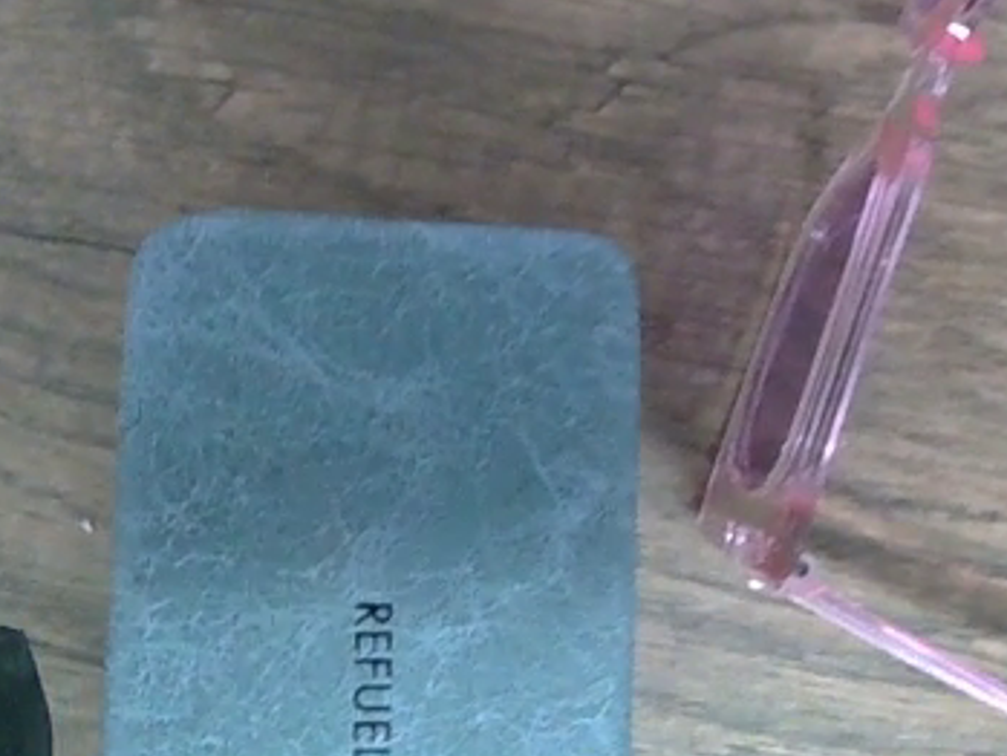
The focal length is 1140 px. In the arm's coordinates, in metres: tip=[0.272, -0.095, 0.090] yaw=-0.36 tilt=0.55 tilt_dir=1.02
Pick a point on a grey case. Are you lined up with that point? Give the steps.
Grey case: pixel (379, 520)
Spot straight below the gripper: (523, 594)
Error right in the picture ≈ -0.018 m
Error up in the picture ≈ 0.009 m
Picture right, in the arm's axes = (cos(yaw), sin(yaw)) = (cos(-0.36), sin(-0.36)) = (0.936, -0.352)
Picture up, in the arm's axes = (-sin(yaw), cos(yaw)) = (0.352, 0.936)
Move = error right · picture right + error up · picture up = -0.018 · (0.936, -0.352) + 0.009 · (0.352, 0.936) = (-0.014, 0.015) m
Target = tip + move = (0.272, -0.095) + (-0.014, 0.015) = (0.258, -0.080) m
Length of the move = √((-0.014)² + 0.015²) = 0.021 m
Lined up (within 0.02 m)? 0.021 ≥ 0.02, so no
